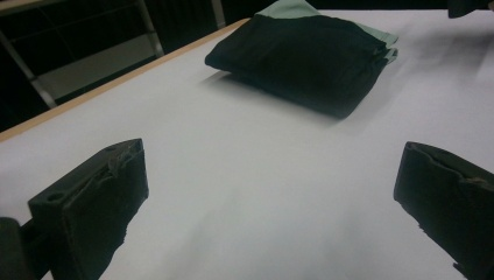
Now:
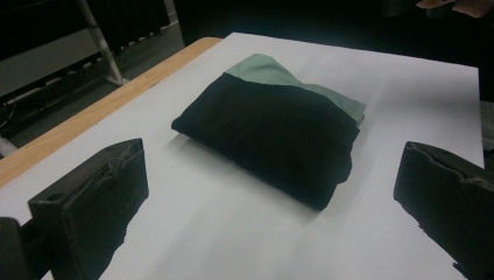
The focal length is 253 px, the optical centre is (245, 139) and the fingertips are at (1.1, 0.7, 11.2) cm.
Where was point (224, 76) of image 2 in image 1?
[255, 17]
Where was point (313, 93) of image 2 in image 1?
[339, 19]
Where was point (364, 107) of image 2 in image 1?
[396, 38]
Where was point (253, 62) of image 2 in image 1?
[284, 3]
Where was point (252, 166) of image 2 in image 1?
[275, 82]
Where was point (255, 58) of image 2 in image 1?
[286, 1]
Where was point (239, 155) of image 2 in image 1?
[262, 73]
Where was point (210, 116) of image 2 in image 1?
[239, 45]
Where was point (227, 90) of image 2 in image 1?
[257, 25]
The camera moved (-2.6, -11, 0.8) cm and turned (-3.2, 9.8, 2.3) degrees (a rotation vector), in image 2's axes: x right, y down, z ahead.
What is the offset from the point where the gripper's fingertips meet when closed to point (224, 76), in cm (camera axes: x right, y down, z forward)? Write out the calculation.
Match in image 1: (255, 17)
Lens distortion: small
Corrected for the turn = (255, 17) rotated by (3.2, -9.8, -2.3) degrees = (206, -2)
Parallax in y = -2 - 76 = -78 px
Pixels from centre = -2 - 139 = -141 px
Depth = (focal length * move down - pixels from centre * move ahead) / parallax = (253 * (-11) - (-141) * 0.8) / (-78) = (-2783 - (-112.8)) / (-78) = -2670.2 / (-78) = 34.2 cm
Right of the camera = (x - centre x) * depth / focal length = (224 - 245) * 34.2 / 253 = -2.8 cm
Down from the camera = (y - centre y) * depth / focal length = (76 - 139) * 34.2 / 253 = -8.5 cm
From the fingertips = (right, down, depth) - fingertips = (-2.8, -8.5, 34.2) - (1.1, 0.7, 11.2) = (-3.9, -9.2, 23.0) cm
Would closing now pinch that exact spot? no
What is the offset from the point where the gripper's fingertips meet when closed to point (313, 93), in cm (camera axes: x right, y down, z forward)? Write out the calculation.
Match in image 1: (339, 19)
Lens distortion: small
Corrected for the turn = (339, 19) rotated by (3.2, -9.8, -2.3) degrees = (289, 4)
Parallax in y = 4 - 93 = -89 px
Pixels from centre = 4 - 139 = -135 px
Depth = (focal length * move down - pixels from centre * move ahead) / parallax = (253 * (-11) - (-135) * 0.8) / (-89) = (-2783 - (-108)) / (-89) = -2675 / (-89) = 30.1 cm
Right of the camera = (x - centre x) * depth / focal length = (313 - 245) * 30.1 / 253 = 8.1 cm
Down from the camera = (y - centre y) * depth / focal length = (93 - 139) * 30.1 / 253 = -5.5 cm
From the fingertips = (right, down, depth) - fingertips = (8.1, -5.5, 30.1) - (1.1, 0.7, 11.2) = (7.0, -6.2, 18.9) cm
Would closing now pinch that exact spot? no
